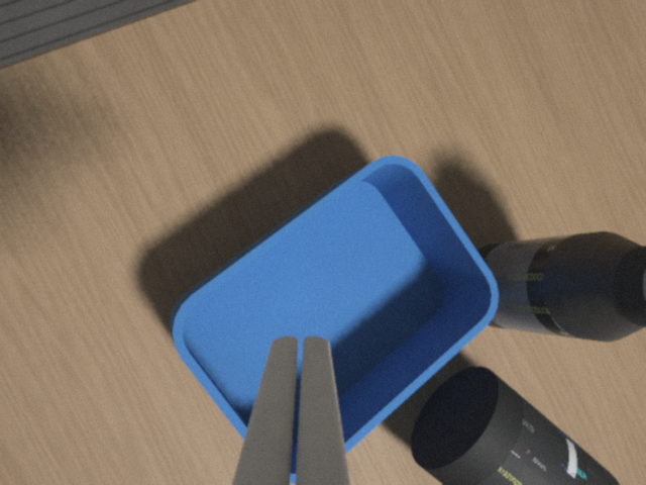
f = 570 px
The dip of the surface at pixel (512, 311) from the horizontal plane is 90°.
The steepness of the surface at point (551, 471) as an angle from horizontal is 10°.
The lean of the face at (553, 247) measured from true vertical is 0°.
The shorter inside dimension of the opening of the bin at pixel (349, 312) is 8 cm.
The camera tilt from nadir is 17°.
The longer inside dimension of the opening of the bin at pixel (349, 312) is 12 cm.
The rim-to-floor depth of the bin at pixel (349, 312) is 4 cm.
